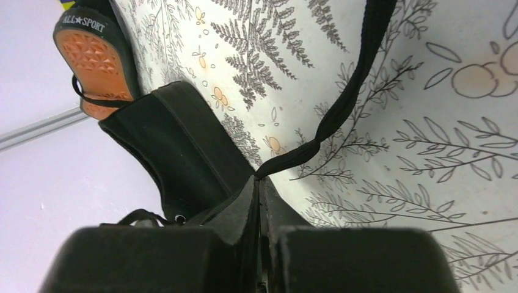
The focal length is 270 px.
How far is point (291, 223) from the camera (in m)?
0.08
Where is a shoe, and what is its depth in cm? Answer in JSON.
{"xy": [94, 48], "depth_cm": 27.4}
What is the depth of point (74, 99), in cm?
69.1
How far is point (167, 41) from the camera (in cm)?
21.9
